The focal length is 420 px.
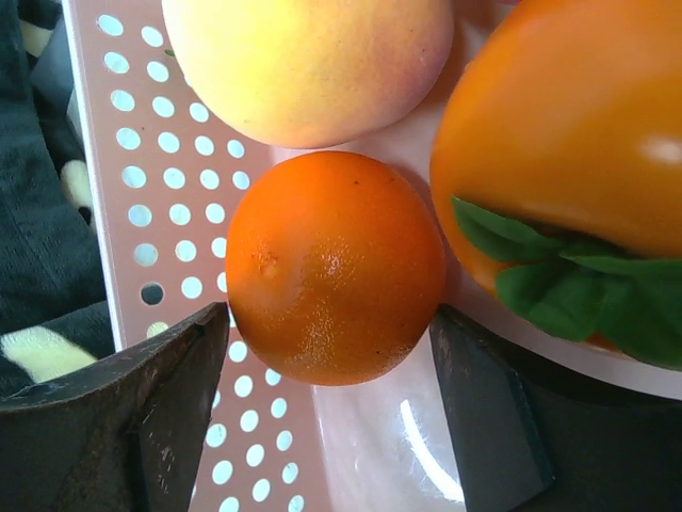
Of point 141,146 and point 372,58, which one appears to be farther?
point 141,146

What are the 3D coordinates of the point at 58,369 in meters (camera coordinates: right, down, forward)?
(-0.186, 0.072, 0.272)

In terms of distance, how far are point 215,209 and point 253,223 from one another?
0.212 ft

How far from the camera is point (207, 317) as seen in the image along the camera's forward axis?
0.132 m

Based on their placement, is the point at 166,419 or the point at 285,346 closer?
the point at 166,419

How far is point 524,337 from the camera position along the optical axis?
0.131 meters

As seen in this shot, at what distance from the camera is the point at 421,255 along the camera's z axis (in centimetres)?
12.7

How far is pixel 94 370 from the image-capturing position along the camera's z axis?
9.0 centimetres

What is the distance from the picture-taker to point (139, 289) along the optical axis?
161mm

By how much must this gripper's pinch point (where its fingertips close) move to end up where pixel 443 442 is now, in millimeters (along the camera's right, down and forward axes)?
(42, 48, 5)

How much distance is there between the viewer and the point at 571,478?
6.4cm

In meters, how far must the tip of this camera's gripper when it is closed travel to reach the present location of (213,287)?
0.061

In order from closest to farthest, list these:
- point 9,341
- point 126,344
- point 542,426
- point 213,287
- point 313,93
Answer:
point 542,426, point 313,93, point 126,344, point 213,287, point 9,341

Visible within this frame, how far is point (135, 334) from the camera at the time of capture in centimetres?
15.8

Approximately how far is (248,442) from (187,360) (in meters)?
0.087

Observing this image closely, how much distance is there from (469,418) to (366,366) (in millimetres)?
33

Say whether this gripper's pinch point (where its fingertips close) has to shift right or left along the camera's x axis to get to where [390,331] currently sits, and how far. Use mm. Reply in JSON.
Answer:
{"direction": "right", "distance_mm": 18}

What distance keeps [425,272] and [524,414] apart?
5.6cm

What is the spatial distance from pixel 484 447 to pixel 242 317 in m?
0.078

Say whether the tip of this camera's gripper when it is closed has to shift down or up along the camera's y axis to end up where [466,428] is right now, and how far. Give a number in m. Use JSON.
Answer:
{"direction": "down", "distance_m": 0.025}

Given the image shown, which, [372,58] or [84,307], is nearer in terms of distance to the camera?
[372,58]

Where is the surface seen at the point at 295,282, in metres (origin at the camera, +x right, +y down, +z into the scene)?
(-0.013, 0.007, 0.121)

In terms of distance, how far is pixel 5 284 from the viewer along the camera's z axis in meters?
0.284

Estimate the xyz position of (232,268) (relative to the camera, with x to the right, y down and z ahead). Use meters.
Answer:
(-0.035, 0.003, 0.135)

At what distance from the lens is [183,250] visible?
0.572 ft

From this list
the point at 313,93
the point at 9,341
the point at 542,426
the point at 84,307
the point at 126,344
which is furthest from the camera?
the point at 84,307

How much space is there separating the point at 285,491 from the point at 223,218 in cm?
12.6
